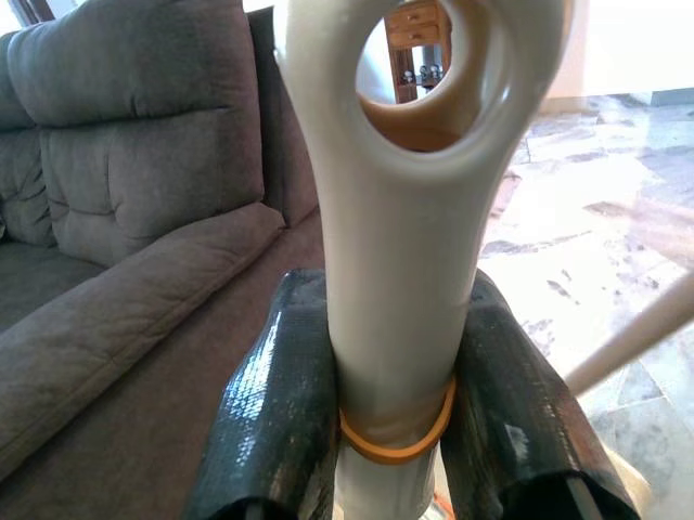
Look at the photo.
(1) Calculate the distance from the surface at (x=56, y=497) to the surface at (x=562, y=39).
Solution: Around 700 mm.
(2) What distance separates the surface at (x=233, y=254) from the camera?
Solution: About 779 mm from the camera.
(3) How far is the surface at (x=650, y=440) from where the picture was taken?
Solution: Depth: 847 mm.
